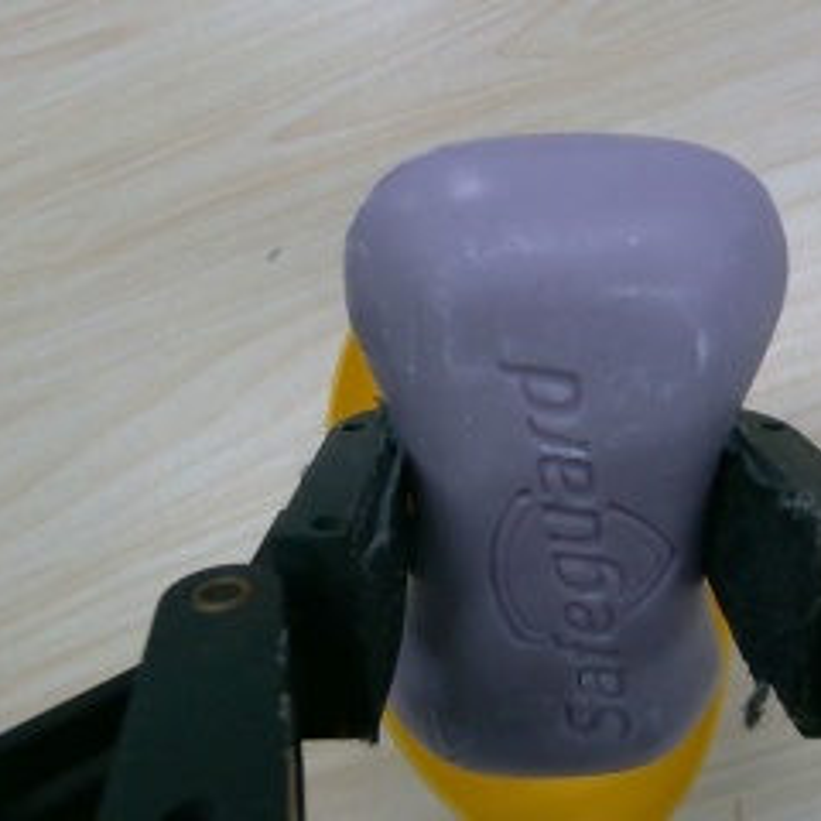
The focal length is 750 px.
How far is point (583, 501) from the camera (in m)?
0.084
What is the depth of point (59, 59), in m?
0.236
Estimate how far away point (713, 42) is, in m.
0.214
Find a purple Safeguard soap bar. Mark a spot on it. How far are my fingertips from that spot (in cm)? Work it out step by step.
Where the fingertips would meet: at (559, 460), depth ≈ 11.4 cm
Purple Safeguard soap bar: at (569, 261), depth ≈ 7.5 cm
Forward = object depth - fingertip depth = 7.5 - 11.4 = -3.9 cm
Right of the fingertips ≈ -0.2 cm
Down from the fingertips ≈ -2.3 cm
Distance = √(forward² + right² + down²) = √((-3.9)² + (-0.2)² + (-2.3)²) = 4.5 cm
